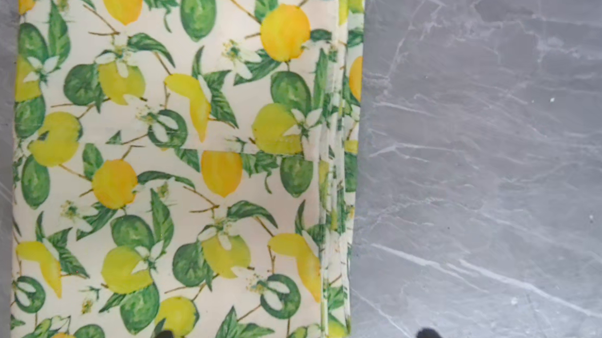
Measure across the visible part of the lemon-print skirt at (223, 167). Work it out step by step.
Physical size ≈ 17.3 cm
Edge pixels: (14, 160), (356, 173)
Size in the image = √((356 - 14)² + (173 - 160)²) = 342 px
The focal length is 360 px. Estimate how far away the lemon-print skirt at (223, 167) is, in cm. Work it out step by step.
Depth = focal length · physical size / size in the image = 360 · 17.3 / 342 = 18.2 cm
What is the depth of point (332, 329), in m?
0.17
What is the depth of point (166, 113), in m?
0.17
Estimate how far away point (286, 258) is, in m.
0.17
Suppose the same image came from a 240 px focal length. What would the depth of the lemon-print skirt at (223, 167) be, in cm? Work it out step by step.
Depth = focal length · physical size / size in the image = 240 · 17.3 / 342 = 12.1 cm
